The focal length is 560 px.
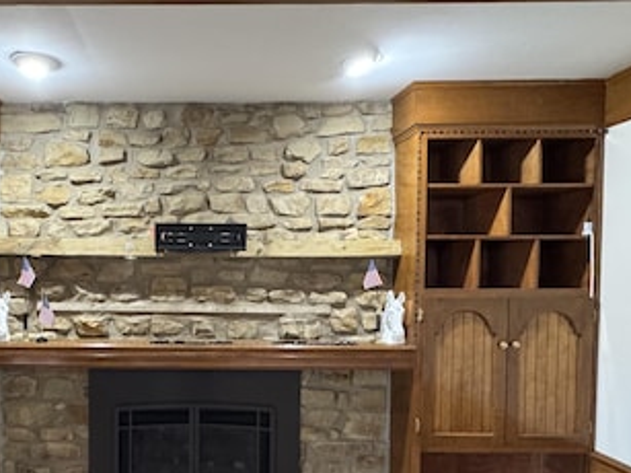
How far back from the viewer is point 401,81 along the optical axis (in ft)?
9.88

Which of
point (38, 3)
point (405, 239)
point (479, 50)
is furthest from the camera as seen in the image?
point (405, 239)

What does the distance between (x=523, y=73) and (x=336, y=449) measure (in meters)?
2.10

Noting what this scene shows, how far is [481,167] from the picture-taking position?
3.21 meters

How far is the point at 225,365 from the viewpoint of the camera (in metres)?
2.73

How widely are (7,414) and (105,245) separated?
3.69 feet

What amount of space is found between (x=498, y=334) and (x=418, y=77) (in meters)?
1.32

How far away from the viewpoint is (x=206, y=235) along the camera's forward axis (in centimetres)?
301

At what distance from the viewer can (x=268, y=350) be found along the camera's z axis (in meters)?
2.78

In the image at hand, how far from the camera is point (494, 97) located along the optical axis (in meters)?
3.10

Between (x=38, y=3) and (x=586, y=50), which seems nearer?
(x=38, y=3)

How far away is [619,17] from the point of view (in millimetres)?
2441

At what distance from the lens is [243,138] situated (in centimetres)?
316

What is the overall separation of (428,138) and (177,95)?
1.29 meters

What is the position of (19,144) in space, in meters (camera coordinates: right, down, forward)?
(-1.64, -0.51, 2.87)

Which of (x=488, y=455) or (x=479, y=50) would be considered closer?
(x=479, y=50)

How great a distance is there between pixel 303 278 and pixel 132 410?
121 cm

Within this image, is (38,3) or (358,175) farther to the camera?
(358,175)

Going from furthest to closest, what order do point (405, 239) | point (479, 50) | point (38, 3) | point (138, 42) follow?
1. point (405, 239)
2. point (479, 50)
3. point (138, 42)
4. point (38, 3)

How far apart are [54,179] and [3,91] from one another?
516 mm

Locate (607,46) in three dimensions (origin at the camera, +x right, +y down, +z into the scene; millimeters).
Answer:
(1126, -751, 2739)

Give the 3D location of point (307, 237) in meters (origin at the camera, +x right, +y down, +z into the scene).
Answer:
(-0.08, 0.02, 3.19)

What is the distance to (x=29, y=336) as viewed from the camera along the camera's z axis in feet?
9.12
